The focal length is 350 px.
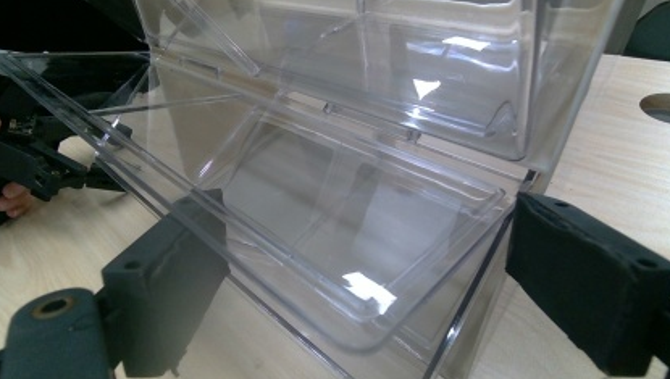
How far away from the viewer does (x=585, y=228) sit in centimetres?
7.4

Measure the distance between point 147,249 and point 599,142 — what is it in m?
0.345

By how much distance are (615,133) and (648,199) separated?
7.8 cm

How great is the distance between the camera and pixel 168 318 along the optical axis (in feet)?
0.229

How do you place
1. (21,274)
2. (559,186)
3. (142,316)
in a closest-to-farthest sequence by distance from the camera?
(142,316)
(559,186)
(21,274)

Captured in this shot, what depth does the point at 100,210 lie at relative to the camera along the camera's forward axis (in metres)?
0.335

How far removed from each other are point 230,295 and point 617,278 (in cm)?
22.7

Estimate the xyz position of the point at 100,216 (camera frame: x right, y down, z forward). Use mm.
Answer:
(-220, 26, 329)

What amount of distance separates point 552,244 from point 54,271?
355mm

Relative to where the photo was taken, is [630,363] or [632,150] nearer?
[630,363]

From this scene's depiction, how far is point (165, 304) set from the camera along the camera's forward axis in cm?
6.8

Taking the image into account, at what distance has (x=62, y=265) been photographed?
0.292m

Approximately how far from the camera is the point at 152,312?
6.5 centimetres

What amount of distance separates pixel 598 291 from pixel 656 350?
0.012 m

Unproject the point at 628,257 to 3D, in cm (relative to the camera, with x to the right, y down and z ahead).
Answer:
(5.4, 1.2, 6.3)

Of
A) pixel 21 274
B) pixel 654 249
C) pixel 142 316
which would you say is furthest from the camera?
pixel 21 274

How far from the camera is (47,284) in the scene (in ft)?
0.917

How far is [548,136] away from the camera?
10.2cm

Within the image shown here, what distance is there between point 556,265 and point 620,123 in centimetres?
31.1

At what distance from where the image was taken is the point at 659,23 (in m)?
0.893

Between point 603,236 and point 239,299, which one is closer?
point 603,236

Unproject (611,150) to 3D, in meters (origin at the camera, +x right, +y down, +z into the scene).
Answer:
(0.225, -0.032, 0.282)

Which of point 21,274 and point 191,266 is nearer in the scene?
point 191,266
